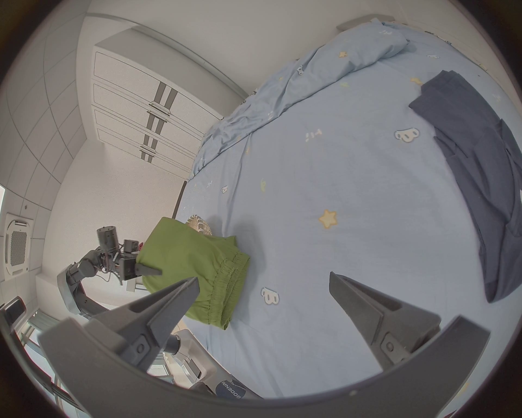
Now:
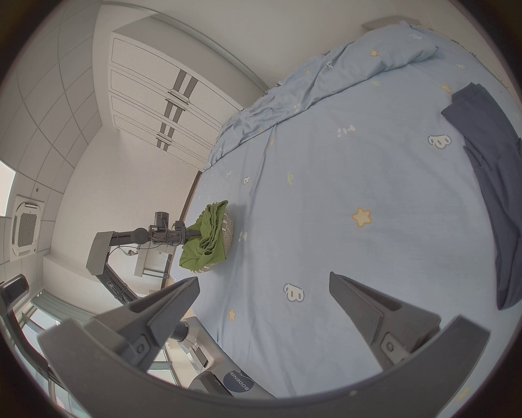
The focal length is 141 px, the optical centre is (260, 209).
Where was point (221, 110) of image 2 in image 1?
[201, 120]
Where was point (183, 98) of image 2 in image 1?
[164, 110]
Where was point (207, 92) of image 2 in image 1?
[187, 103]
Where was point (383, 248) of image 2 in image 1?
[350, 247]
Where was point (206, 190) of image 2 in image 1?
[190, 200]
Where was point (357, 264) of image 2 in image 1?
[326, 266]
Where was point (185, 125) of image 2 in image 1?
[167, 136]
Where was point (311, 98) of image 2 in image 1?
[283, 104]
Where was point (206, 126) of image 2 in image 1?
[188, 136]
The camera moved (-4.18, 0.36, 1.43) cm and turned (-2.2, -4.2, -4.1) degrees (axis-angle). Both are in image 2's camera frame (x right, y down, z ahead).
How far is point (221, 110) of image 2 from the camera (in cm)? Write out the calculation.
Match in image 1: (201, 120)
Lens distortion: too large to triangulate
Depth by eye ~ 113.6 cm
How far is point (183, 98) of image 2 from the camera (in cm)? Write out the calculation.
Match in image 1: (164, 110)
Lens distortion: too large to triangulate
Depth by eye ~ 101.1 cm
